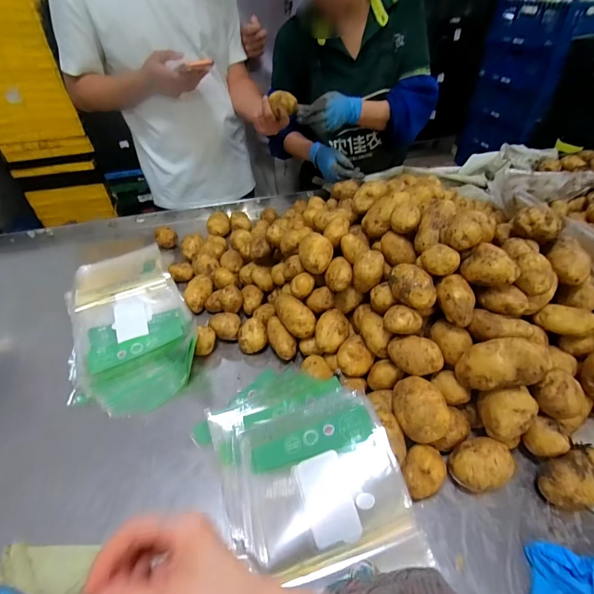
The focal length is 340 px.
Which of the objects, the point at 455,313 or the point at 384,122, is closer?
the point at 455,313

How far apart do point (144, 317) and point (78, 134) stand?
1591 millimetres

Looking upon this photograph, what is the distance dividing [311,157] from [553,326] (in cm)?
76.2

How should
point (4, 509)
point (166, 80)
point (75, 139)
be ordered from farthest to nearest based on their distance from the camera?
1. point (75, 139)
2. point (166, 80)
3. point (4, 509)

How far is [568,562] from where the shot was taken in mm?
430

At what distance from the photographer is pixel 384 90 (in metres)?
0.962

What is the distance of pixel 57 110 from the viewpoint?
5.542 feet

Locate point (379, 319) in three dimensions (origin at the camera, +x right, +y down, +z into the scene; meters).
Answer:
(0.142, 0.040, 0.585)

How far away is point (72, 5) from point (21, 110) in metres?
1.106

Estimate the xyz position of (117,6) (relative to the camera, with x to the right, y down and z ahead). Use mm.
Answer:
(-462, -747, 871)

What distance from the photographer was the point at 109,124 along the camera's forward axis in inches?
69.49

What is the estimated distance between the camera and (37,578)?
418 mm

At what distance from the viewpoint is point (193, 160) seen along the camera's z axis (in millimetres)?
1054

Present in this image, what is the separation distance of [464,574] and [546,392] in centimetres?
26.6

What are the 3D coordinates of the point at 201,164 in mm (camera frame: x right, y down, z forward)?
(-298, -413, 1058)

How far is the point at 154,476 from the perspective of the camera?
1.740 feet

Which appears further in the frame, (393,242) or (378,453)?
(393,242)

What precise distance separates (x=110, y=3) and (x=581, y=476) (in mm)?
1378

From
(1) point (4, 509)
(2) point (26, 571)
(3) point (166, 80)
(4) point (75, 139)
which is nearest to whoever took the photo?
(2) point (26, 571)

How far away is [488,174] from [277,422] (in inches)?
47.17

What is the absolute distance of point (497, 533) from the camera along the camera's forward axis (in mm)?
462

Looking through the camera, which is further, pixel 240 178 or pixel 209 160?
pixel 240 178

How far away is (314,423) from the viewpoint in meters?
0.521
